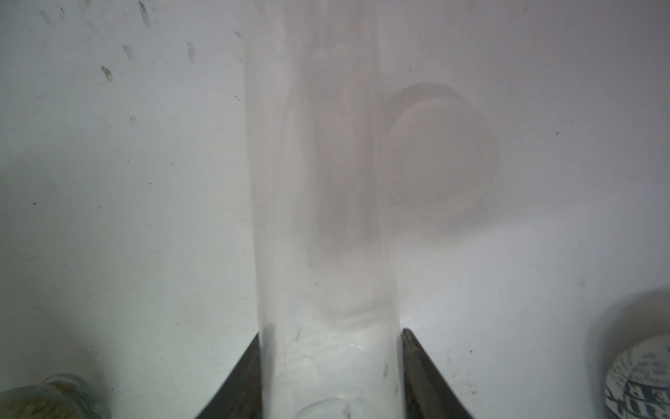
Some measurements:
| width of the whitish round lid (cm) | 6.0 |
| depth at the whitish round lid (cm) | 12.8 |
